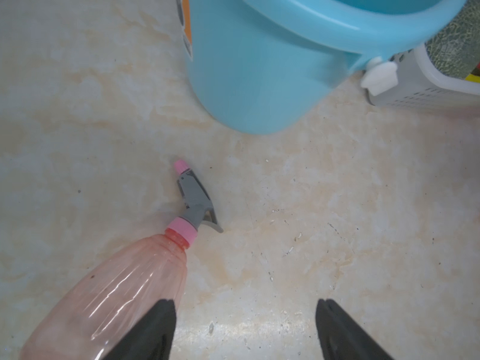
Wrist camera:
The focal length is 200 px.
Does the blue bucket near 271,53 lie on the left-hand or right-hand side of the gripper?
Right.
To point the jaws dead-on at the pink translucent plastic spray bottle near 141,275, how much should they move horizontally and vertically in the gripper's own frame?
8.3 centimetres to the left / 5.3 centimetres down.
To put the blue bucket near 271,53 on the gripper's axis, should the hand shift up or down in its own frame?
Up.
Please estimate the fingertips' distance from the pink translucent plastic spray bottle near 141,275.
roughly 11.6 centimetres
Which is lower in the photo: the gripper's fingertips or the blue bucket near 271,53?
The gripper's fingertips.
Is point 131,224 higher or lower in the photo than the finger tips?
Higher.
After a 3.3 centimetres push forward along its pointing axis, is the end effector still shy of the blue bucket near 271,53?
Yes
